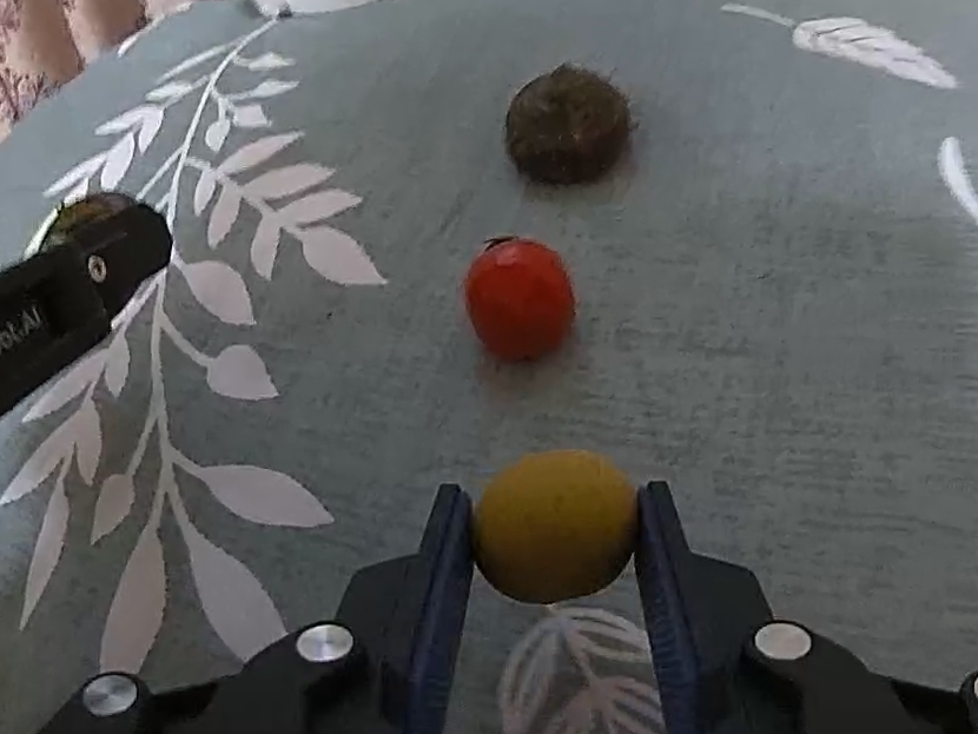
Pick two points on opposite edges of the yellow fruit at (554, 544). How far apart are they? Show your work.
Physical size ≈ 2.5 cm
Edge pixels: (554, 450), (554, 602)
Size in the image = 602 - 450 = 152 px
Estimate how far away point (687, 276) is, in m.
0.20
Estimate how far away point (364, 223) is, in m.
0.24
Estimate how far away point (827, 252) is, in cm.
19.9
